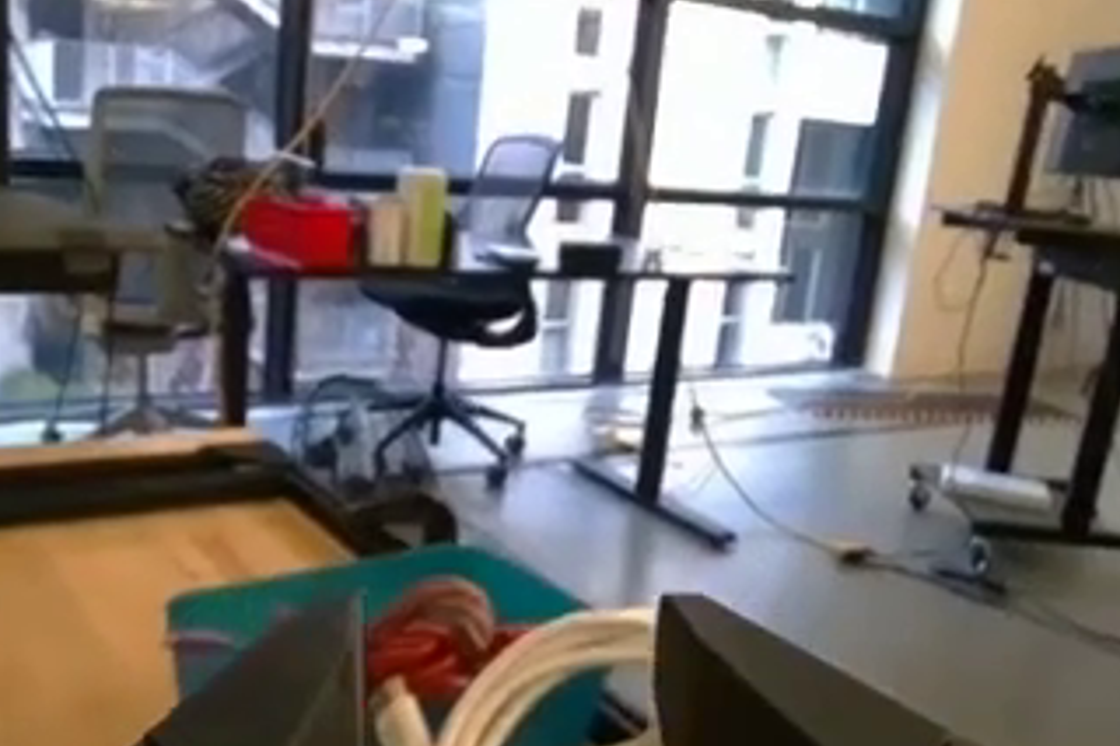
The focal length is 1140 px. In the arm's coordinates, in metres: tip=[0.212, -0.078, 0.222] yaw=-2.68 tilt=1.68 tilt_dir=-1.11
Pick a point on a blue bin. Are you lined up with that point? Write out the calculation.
Blue bin: at (243, 604)
Spot straight below the gripper: below the image
Error right in the image ~ -0.084 m
Error up in the image ~ 0.396 m
Image right, in the arm's axes = (cos(yaw), sin(yaw)) = (cos(-2.68), sin(-2.68)) = (-0.895, -0.445)
Image up, in the arm's axes = (-sin(yaw), cos(yaw)) = (0.445, -0.895)
Move = error right * image right + error up * image up = -0.084 * (-0.895, -0.445) + 0.396 * (0.445, -0.895) = (0.251, -0.317) m
New position = tip + move = (0.212, -0.078) + (0.251, -0.317) = (0.463, -0.395) m
Distance to move = sqrt(0.251**2 + (-0.317)**2) = 0.404 m
Lined up (within 0.02 m)? 0.404 >= 0.02, so no
